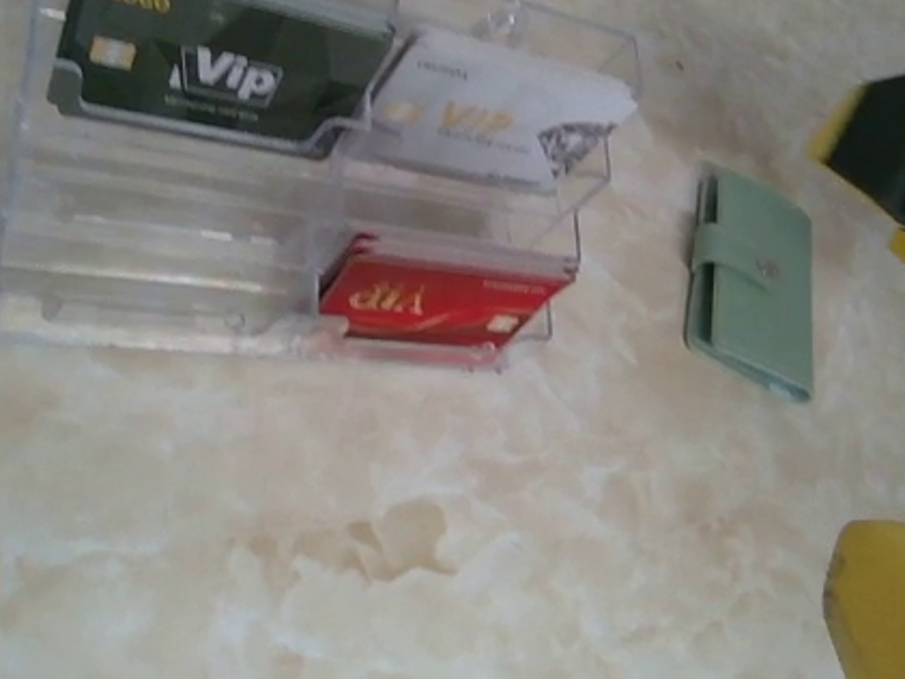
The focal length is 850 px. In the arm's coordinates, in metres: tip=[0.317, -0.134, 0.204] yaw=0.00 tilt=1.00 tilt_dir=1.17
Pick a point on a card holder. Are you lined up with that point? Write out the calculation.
Card holder: at (749, 316)
Spot straight below the gripper: (68, 601)
Offset right in the image ≈ 0.298 m
Offset up in the image ≈ 0.136 m
Image right, in the arm's axes = (cos(yaw), sin(yaw)) = (cos(0.00), sin(0.00)) = (1.000, 0.000)
Image up, in the arm's axes = (-sin(yaw), cos(yaw)) = (0.000, 1.000)
Move = offset right × image right + offset up × image up = 0.298 × (1.000, 0.000) + 0.136 × (0.000, 1.000) = (0.298, 0.136) m
Target = tip + move = (0.317, -0.134) + (0.298, 0.136) = (0.615, 0.002) m
Length of the move = √(0.298² + 0.136²) = 0.328 m
Lined up (within 0.02 m)? 0.328 ≥ 0.02, so no
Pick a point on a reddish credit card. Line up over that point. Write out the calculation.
Reddish credit card: at (396, 299)
Spot straight below the gripper: (68, 601)
Offset right in the image ≈ 0.086 m
Offset up in the image ≈ 0.098 m
Image right, in the arm's axes = (cos(yaw), sin(yaw)) = (cos(0.00), sin(0.00)) = (1.000, 0.000)
Image up, in the arm's axes = (-sin(yaw), cos(yaw)) = (0.000, 1.000)
Move = offset right × image right + offset up × image up = 0.086 × (1.000, 0.000) + 0.098 × (0.000, 1.000) = (0.086, 0.098) m
Target = tip + move = (0.317, -0.134) + (0.086, 0.098) = (0.403, -0.036) m
Length of the move = √(0.086² + 0.098²) = 0.130 m
Lined up before the move (within 0.02 m)? 0.130 ≥ 0.02, so no
